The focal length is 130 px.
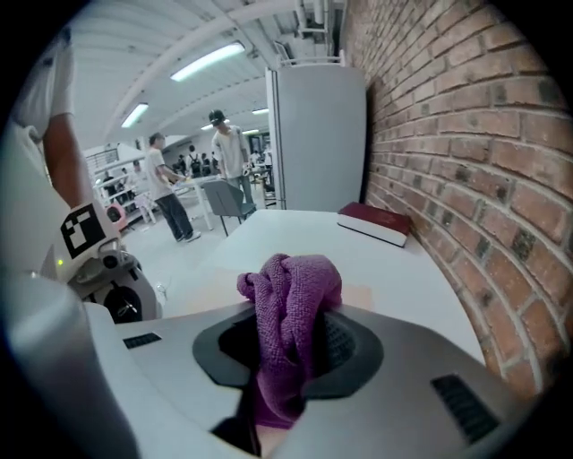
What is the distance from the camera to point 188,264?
1455 mm

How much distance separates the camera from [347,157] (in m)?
0.72

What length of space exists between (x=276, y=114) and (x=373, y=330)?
96.5 centimetres

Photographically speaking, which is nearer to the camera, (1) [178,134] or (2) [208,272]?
(2) [208,272]

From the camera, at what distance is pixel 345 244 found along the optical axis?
0.36m

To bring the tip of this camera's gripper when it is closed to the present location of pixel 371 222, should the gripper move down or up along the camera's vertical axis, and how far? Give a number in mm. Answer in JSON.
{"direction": "up", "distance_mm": 78}

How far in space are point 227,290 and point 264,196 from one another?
6.001ft

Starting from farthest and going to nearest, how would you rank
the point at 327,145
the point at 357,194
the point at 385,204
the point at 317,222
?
1. the point at 357,194
2. the point at 327,145
3. the point at 385,204
4. the point at 317,222

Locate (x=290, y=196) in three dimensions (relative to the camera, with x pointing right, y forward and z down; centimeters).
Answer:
(1.9, 91.5, -23.6)

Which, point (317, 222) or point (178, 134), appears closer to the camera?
point (317, 222)

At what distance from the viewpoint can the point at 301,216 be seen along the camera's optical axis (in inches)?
20.78

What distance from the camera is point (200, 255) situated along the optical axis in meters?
1.60

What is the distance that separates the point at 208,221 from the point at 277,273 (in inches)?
94.89

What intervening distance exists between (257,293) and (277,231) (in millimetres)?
354

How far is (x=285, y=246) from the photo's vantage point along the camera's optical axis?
366 mm

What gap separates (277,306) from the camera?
0.243 feet

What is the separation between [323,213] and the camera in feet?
1.77

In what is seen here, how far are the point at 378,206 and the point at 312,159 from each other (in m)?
0.47

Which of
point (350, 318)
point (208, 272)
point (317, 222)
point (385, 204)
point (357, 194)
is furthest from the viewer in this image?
point (357, 194)

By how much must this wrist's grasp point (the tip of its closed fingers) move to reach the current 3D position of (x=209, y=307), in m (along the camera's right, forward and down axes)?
(-0.139, 0.104, 0.089)

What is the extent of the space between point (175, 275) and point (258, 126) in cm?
510.6

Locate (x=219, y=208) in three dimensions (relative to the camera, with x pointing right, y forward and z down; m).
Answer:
(-0.751, 1.395, -0.251)

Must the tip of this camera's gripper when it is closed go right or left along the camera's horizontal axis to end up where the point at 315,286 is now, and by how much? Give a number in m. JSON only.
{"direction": "right", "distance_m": 0.025}

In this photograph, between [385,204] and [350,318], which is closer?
[350,318]

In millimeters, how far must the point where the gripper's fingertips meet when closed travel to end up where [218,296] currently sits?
196

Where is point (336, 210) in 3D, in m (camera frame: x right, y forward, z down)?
(0.335, 0.902, -0.145)

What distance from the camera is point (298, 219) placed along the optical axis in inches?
19.97
